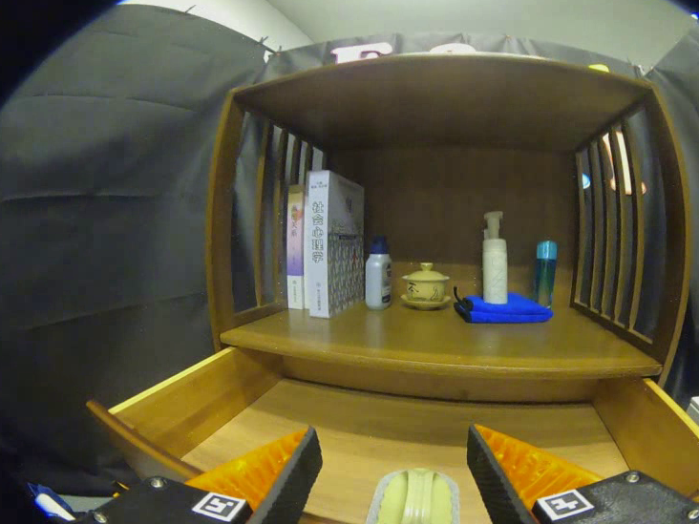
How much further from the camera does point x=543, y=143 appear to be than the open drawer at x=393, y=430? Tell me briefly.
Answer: About 16.6 cm further away.
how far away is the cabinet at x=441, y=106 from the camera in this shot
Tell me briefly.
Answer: About 40.1 cm from the camera.
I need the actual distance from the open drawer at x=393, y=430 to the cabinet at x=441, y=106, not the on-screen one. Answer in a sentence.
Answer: They're about 50.6 cm apart.
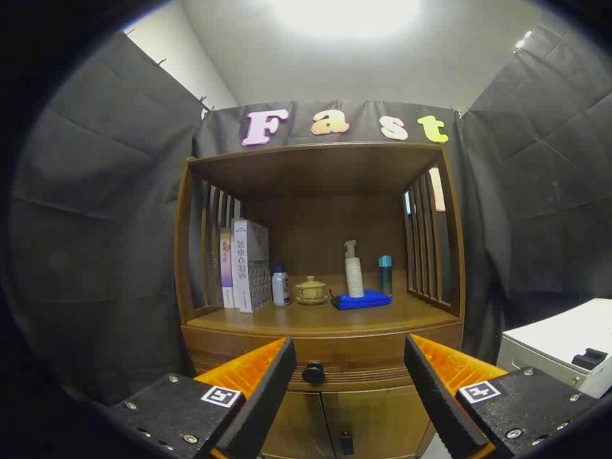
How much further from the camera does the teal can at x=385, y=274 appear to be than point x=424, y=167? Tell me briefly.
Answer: About 10.8 cm further away.
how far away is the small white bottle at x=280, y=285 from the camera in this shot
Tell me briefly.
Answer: About 57.5 cm from the camera.
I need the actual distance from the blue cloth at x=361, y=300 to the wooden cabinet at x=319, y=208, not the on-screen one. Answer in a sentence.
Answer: They're about 35.4 cm apart.
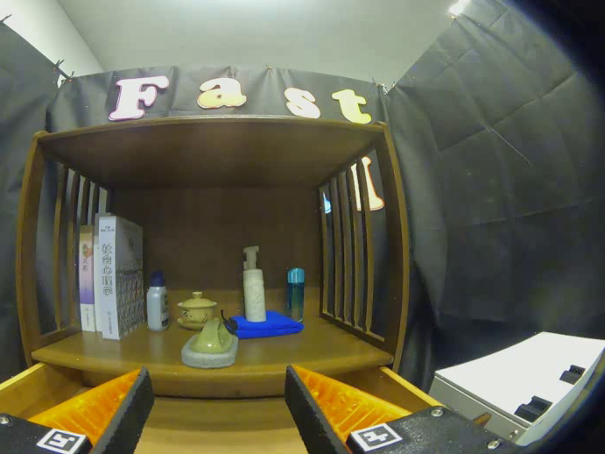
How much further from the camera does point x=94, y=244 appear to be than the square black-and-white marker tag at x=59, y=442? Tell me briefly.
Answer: About 38.0 cm further away.
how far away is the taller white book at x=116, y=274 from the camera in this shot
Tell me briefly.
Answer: About 39.3 cm from the camera.
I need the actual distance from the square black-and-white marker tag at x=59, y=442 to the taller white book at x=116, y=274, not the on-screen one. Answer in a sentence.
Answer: They're about 42.8 cm apart.
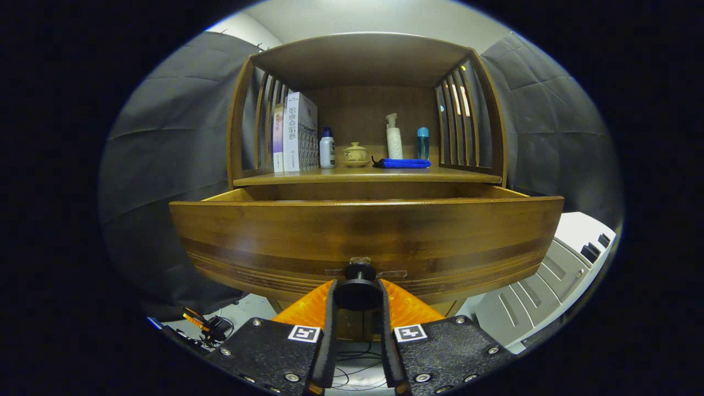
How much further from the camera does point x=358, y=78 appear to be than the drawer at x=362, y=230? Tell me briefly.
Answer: About 31.1 cm further away.
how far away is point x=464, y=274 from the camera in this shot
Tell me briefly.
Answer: About 15.8 cm from the camera.
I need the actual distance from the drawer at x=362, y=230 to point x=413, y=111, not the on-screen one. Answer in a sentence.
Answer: They're about 58.5 cm apart.
